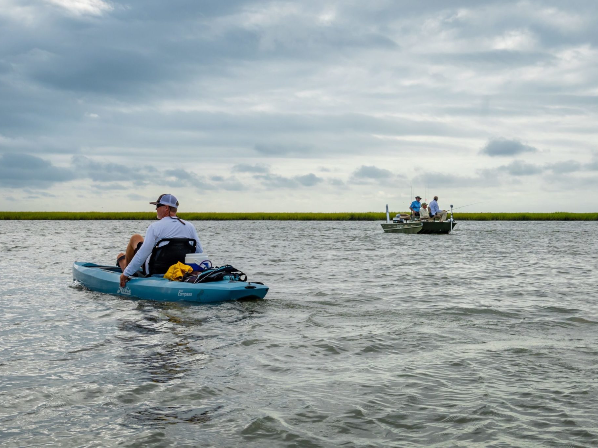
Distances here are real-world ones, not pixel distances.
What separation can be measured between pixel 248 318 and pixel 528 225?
64.6m

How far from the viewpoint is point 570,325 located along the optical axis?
822 cm

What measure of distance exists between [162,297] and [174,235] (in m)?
1.23

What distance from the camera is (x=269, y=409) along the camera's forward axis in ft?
15.0

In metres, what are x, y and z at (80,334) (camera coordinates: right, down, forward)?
(-3.21, 1.63, 7.60)

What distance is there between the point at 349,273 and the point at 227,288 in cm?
673

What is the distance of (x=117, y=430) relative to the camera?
412 centimetres

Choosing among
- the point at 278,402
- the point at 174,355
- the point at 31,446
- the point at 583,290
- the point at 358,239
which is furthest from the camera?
the point at 358,239

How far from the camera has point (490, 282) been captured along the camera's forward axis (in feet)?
44.7

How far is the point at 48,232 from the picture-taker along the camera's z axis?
4633cm

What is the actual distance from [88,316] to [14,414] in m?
4.68

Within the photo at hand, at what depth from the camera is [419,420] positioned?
4.30 metres

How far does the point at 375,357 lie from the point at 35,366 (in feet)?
12.9

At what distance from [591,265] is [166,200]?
49.4ft

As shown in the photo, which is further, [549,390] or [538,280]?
[538,280]

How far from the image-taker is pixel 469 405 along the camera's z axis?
459 centimetres

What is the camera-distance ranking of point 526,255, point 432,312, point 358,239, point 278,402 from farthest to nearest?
point 358,239 → point 526,255 → point 432,312 → point 278,402

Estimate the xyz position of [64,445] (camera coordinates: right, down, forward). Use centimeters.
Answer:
(-173, 164, 382)

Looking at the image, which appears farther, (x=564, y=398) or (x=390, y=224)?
(x=390, y=224)

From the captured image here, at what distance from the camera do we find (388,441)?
3913mm

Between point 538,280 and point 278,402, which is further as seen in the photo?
point 538,280

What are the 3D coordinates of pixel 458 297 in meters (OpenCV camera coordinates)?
(3.38, 1.57, 10.98)

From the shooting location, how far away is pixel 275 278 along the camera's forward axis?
568 inches
